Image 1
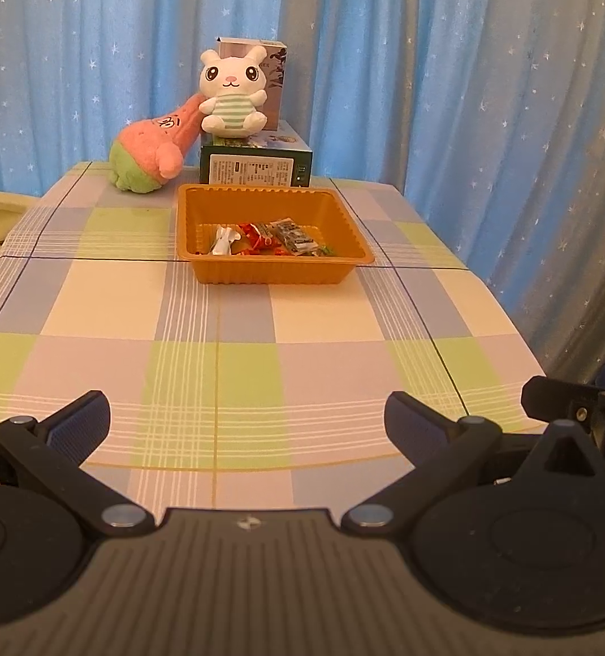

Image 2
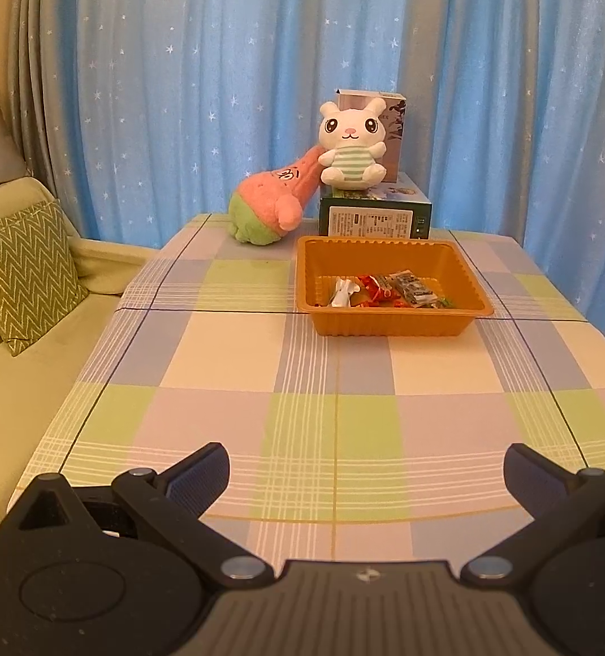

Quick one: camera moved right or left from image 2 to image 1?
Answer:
right
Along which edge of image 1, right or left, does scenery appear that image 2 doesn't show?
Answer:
right
